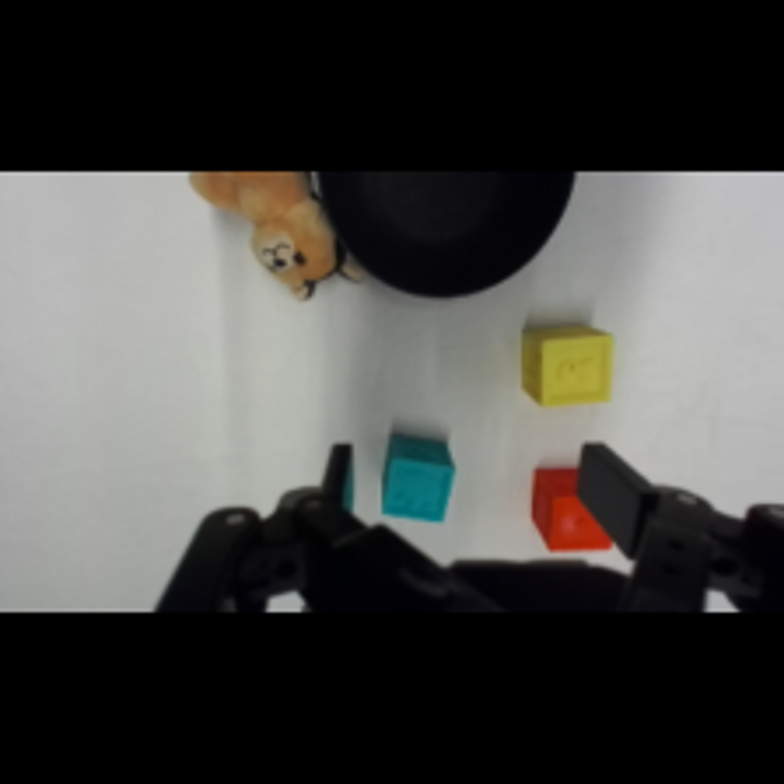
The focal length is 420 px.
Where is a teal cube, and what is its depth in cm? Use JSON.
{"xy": [418, 474], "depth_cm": 36.9}
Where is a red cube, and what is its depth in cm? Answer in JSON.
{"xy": [568, 509], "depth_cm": 37.3}
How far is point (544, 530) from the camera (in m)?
0.396
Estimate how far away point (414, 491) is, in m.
0.374
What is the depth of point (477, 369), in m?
0.391
